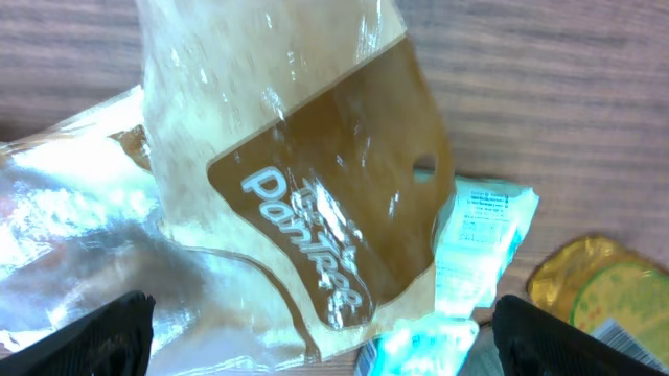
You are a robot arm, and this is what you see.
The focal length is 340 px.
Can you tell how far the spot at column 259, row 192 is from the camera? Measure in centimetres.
9.3 centimetres

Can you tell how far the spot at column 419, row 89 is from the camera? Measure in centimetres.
8.7 centimetres

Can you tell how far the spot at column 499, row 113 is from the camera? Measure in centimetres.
15.4 centimetres

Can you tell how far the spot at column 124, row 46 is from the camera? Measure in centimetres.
12.7 centimetres

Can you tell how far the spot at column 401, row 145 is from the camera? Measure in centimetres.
9.0 centimetres

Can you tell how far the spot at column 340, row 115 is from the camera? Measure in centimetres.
8.3 centimetres

